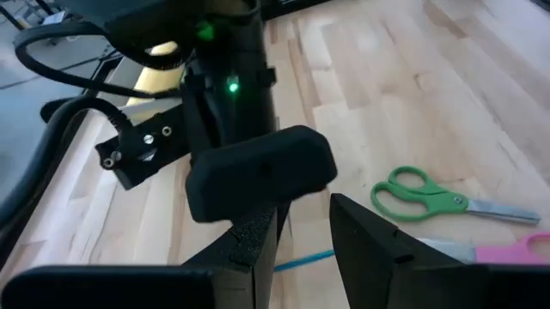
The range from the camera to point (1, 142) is 246.8 cm.
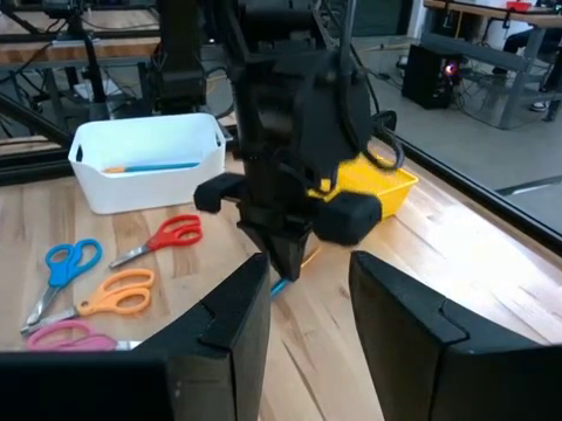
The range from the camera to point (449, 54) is 319.3 cm.
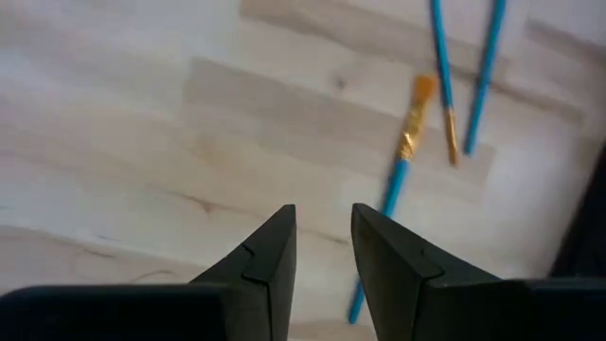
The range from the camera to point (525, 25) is 20.4 cm.
